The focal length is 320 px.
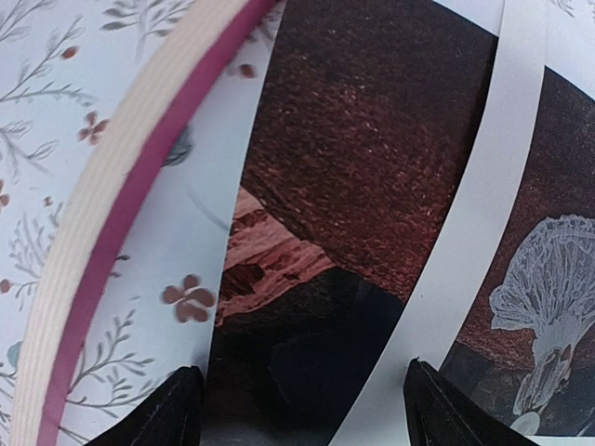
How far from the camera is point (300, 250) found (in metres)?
0.096

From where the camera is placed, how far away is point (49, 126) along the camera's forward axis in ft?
0.294

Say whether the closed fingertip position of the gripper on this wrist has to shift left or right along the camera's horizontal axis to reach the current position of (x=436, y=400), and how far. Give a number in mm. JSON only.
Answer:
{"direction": "right", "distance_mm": 35}

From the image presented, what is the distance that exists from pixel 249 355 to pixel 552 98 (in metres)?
0.161

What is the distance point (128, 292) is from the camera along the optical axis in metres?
0.093

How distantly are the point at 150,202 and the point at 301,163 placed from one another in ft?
0.163

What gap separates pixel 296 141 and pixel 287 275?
4.1cm

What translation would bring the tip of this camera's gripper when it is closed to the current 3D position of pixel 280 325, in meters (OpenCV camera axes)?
(-0.007, -0.020, 0.002)

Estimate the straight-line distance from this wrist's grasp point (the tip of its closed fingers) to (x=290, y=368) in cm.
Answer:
0.7

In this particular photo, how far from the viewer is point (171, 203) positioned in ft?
0.309

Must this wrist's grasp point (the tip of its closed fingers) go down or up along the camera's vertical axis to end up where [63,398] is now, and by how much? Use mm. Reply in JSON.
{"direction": "down", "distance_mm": 19}

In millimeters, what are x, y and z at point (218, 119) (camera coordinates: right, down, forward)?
(-25, -32, 95)

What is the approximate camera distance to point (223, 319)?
0.311 ft

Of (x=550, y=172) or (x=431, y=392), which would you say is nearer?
(x=431, y=392)

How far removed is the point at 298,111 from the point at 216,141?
1.09 inches

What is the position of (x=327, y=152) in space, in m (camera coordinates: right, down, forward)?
(0.009, -0.021, 0.096)

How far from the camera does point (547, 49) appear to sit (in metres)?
0.102

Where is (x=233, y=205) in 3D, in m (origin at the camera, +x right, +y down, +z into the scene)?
(-0.020, -0.005, 0.096)

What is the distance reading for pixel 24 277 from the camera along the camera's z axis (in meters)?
0.089

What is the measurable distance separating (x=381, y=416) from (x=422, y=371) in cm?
3.1

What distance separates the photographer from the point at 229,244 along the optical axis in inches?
3.73

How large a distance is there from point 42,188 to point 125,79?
0.165 feet

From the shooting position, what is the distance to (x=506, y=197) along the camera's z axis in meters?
0.100
